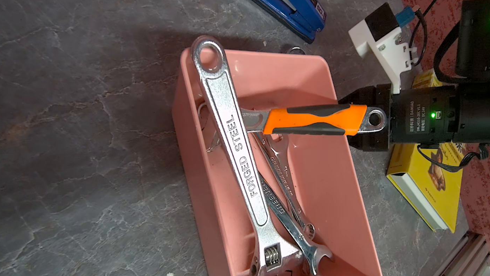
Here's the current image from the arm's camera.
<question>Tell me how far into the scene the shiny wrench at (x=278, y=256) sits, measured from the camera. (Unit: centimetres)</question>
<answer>24.9 cm</answer>
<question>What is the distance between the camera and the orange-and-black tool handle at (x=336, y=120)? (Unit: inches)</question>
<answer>9.1 in</answer>
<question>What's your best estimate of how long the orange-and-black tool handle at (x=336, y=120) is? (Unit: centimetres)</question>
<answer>9.3 cm</answer>
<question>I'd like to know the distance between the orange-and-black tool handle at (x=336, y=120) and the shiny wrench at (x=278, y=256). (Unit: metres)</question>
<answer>0.143 m</answer>
